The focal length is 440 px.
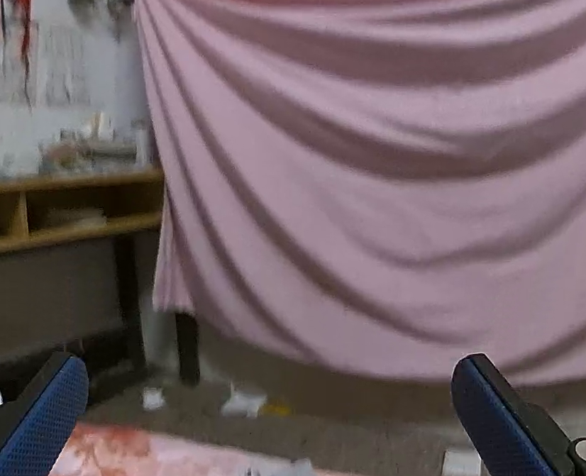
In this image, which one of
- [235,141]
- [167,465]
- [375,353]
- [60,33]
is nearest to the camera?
[167,465]

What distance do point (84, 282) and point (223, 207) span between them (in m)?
0.641

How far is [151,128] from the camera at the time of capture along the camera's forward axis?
125.2 centimetres

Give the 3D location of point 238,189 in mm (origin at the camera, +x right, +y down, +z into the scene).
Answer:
(-138, -124, 1102)

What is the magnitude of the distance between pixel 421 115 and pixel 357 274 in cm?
38.4

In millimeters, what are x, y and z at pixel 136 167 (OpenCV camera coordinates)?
(-460, -207, 1220)

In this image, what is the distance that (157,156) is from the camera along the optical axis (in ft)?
4.084

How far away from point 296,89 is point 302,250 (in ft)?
1.289

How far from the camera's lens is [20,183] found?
0.815m

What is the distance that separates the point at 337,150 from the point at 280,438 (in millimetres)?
758

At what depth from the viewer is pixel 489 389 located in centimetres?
8.7

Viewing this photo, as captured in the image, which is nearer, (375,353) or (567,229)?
(567,229)

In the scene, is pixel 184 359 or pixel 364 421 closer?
pixel 364 421

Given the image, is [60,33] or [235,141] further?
[60,33]

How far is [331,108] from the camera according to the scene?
994 millimetres

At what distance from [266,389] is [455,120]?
36.63 inches

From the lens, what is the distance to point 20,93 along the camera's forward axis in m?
1.099

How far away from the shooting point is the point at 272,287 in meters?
1.074

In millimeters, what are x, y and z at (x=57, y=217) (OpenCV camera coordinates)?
(-611, -52, 1017)

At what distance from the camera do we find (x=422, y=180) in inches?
36.78

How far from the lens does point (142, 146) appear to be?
1265 millimetres

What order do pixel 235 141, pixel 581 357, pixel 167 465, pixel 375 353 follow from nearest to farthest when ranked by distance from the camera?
1. pixel 167 465
2. pixel 581 357
3. pixel 375 353
4. pixel 235 141

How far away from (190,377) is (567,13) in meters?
1.497
